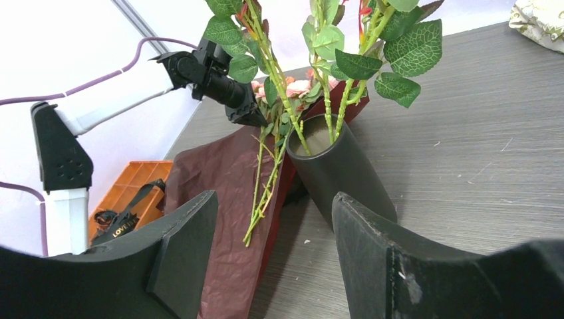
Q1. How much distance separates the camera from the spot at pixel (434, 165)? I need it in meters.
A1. About 0.456 m

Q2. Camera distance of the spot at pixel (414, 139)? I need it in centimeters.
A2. About 50.2 cm

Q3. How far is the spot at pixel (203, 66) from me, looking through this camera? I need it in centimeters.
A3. About 53.2 cm

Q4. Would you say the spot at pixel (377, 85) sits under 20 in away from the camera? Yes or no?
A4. Yes

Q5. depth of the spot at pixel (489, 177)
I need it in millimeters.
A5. About 403 mm

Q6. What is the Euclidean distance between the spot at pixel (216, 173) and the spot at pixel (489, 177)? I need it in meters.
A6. About 0.544 m

